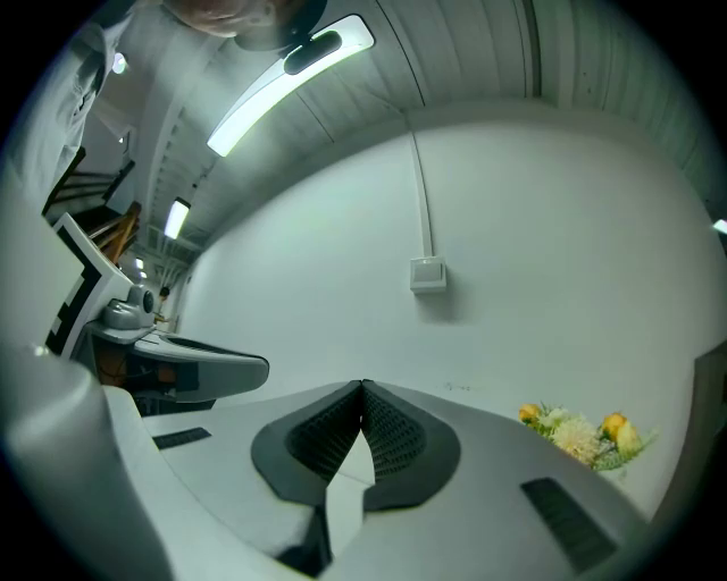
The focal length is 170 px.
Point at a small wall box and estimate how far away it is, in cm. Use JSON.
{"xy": [427, 277], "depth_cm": 39.5}
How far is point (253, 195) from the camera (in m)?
1.523
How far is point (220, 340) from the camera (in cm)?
87.5
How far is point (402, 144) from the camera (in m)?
0.697
